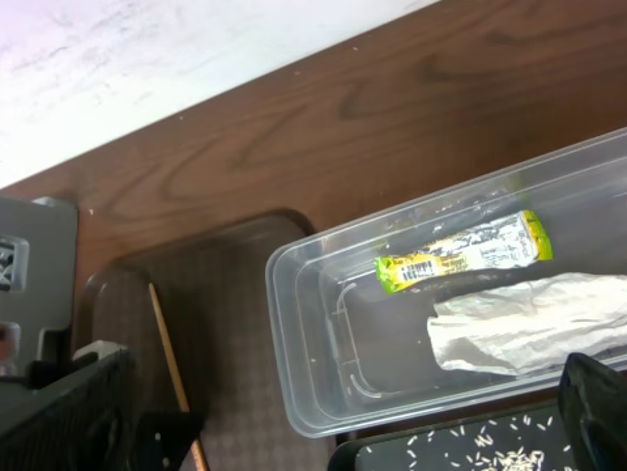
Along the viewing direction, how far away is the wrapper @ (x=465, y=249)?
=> Approx. 326 mm.
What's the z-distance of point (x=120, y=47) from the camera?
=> Approx. 454 mm.
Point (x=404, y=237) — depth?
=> Approx. 340 mm.
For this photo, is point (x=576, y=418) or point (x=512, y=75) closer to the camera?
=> Point (x=576, y=418).
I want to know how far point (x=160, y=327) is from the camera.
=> Approx. 469 mm.
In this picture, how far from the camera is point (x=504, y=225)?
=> Approx. 313 mm.
